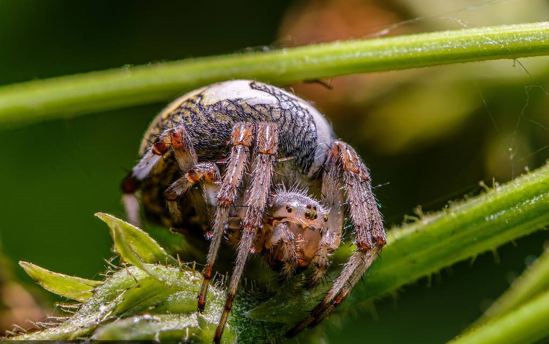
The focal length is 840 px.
- the spider at pixel [247, 190] range from camera: 1.9 inches.
- depth at point [294, 231]: 1.9 inches.
- depth of the green leaf at pixel [60, 282]: 1.8 inches.
- point [265, 108] depth (from camera): 2.1 inches.
